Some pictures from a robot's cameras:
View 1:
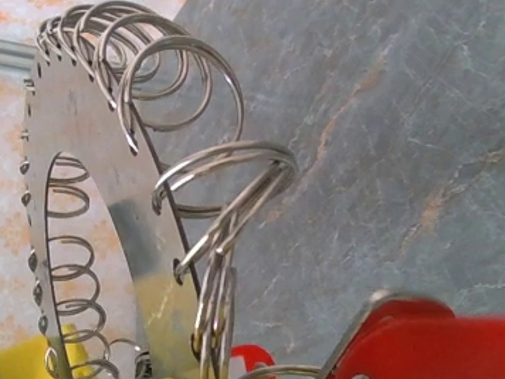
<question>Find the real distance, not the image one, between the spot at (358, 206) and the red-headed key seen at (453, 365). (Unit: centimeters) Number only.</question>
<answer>25.9</answer>
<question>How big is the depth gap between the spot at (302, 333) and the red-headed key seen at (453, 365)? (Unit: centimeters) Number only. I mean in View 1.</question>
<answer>29.5</answer>
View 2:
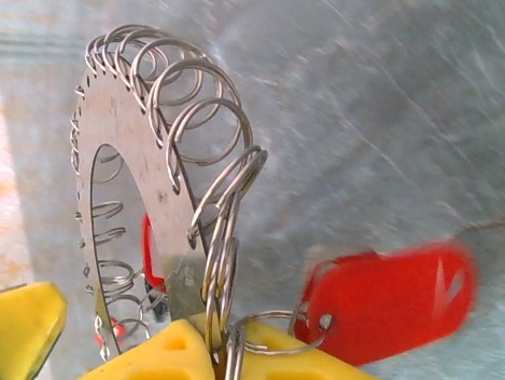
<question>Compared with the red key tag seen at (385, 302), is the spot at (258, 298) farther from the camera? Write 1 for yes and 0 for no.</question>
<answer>1</answer>
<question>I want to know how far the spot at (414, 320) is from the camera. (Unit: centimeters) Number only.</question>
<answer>9.0</answer>
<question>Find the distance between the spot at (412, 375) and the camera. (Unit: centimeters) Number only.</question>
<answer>12.9</answer>
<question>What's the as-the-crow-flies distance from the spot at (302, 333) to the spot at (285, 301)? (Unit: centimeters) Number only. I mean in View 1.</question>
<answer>3.2</answer>
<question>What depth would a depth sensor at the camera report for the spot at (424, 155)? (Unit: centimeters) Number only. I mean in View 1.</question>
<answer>29.7</answer>
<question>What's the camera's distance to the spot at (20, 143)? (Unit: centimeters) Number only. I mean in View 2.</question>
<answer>58.7</answer>
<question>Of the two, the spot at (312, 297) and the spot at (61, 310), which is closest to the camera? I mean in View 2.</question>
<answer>spot at (312, 297)</answer>
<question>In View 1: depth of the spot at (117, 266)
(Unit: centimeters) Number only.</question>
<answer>81.4</answer>
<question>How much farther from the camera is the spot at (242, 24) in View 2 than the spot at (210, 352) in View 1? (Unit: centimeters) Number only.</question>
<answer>8.9</answer>
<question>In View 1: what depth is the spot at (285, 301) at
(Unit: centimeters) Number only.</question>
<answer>40.7</answer>
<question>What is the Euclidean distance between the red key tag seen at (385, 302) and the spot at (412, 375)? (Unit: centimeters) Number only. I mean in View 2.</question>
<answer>5.7</answer>
